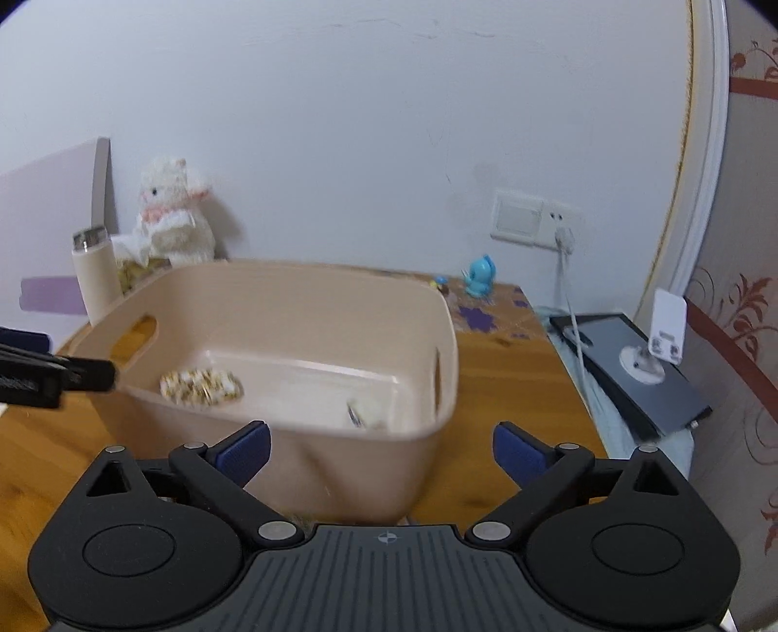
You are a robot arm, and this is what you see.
1. Does the blue figurine measure wider than 30 millimeters across?
yes
2. Ranking the dark tablet and the wall socket by distance from the camera, which comes out farther?
wall socket
3. Give me the direct distance from the blue figurine at (479, 277) to the dark tablet at (668, 403). In mm, please. Just the number.
397
